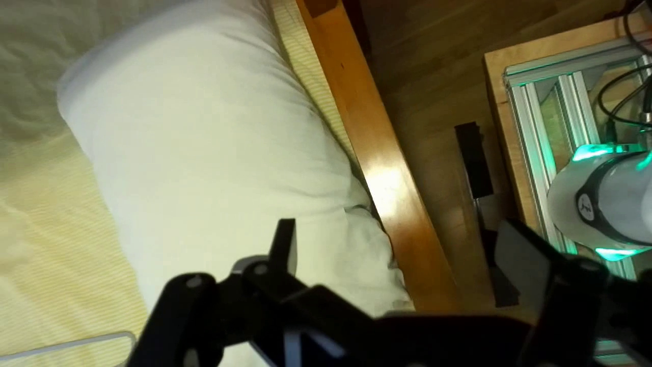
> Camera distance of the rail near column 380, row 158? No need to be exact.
roughly 54cm
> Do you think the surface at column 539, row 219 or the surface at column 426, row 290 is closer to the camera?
the surface at column 426, row 290
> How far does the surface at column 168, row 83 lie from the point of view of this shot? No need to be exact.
roughly 58cm
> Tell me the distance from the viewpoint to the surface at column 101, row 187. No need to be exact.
roughly 57cm
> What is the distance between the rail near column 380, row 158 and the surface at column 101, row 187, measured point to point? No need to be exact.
roughly 42cm
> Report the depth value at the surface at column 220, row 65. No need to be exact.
roughly 59cm
